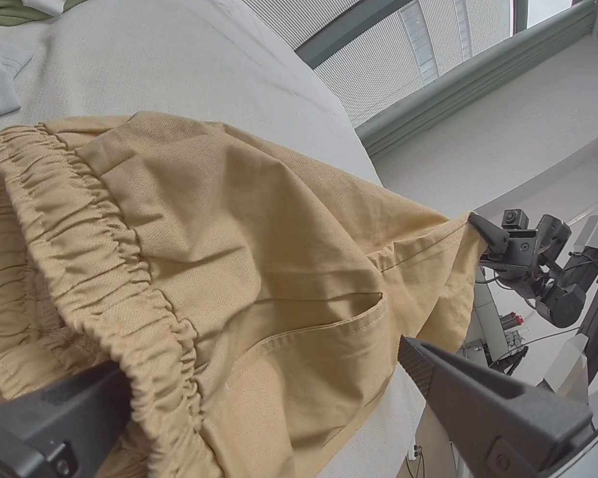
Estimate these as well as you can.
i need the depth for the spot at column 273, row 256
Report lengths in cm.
That's 13.5cm.
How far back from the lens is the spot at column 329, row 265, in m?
Roughly 0.142m from the viewpoint.
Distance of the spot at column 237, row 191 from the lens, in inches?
It's about 4.6in away.
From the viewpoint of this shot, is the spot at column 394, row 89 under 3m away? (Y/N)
Y
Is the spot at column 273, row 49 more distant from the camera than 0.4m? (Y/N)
Y
